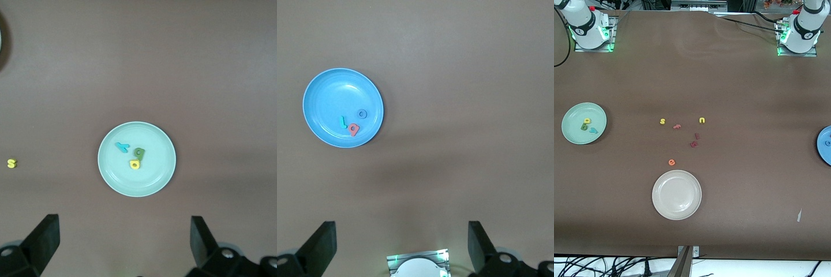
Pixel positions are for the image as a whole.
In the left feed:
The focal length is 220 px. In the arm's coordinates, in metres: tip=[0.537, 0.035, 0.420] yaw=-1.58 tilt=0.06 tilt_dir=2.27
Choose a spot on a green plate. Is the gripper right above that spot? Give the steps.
Green plate: at (151, 173)
Going straight down, the gripper lands at: (143, 137)
Gap right in the image ≈ 0.021 m
Gap up in the image ≈ -0.096 m
Image right, in the arm's axes = (cos(yaw), sin(yaw)) = (cos(-1.58), sin(-1.58)) = (-0.009, -1.000)
Image up, in the arm's axes = (-sin(yaw), cos(yaw)) = (1.000, -0.009)
Move = gap right × image right + gap up × image up = 0.021 × (-0.009, -1.000) + (-0.096) × (1.000, -0.009) = (-0.096, -0.020) m
New position = tip + move = (0.537, 0.035) + (-0.096, -0.020) = (0.441, 0.015) m
Length of the move = √((-0.096)² + (-0.020)²) = 0.098 m
Lined up (within 0.02 m)? 0.098 ≥ 0.02, so no
